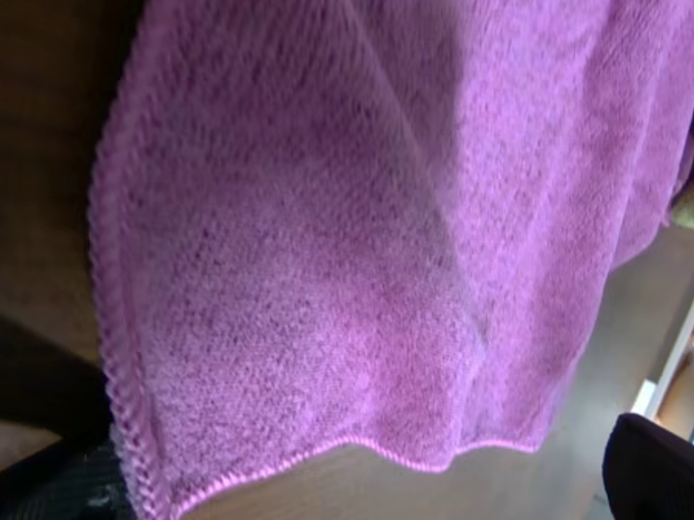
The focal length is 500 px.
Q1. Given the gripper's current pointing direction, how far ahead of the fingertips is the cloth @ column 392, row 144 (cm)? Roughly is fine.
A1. 3

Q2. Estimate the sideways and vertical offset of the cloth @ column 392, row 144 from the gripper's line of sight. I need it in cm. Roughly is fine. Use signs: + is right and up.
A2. [+1, +5]

